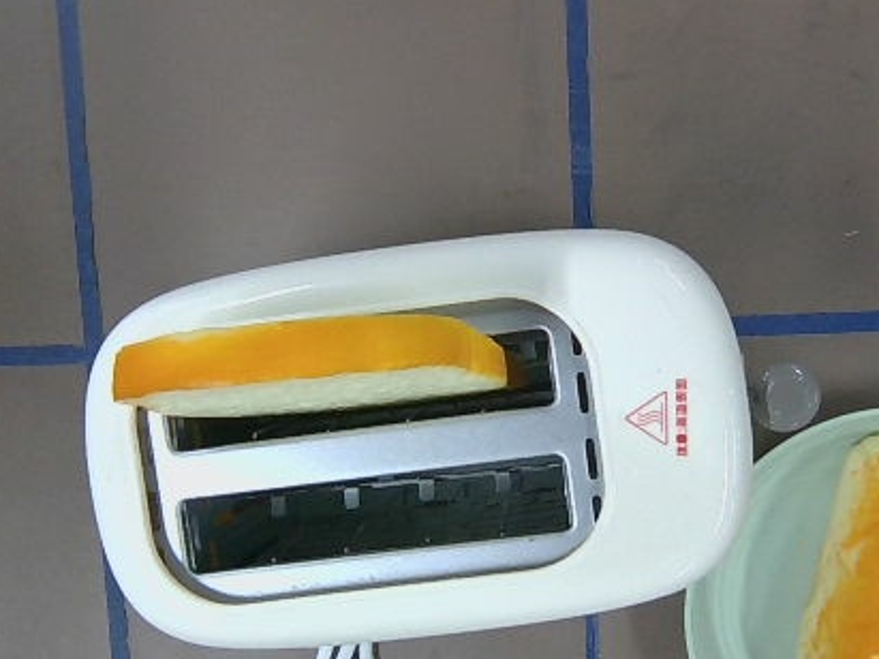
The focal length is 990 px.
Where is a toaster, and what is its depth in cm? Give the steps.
Pixel: (576, 491)
Edges: (91, 481), (747, 399)
Size in pixels = sqrt((747 - 91)^2 + (481 - 399)^2) = 661 px
Real size: about 22.2 cm
Depth = focal length * real size / size in pixels = 990 * 22.2 / 661 = 33.2 cm
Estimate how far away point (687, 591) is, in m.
0.474
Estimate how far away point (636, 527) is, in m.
0.323
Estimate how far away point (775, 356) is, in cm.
48.3
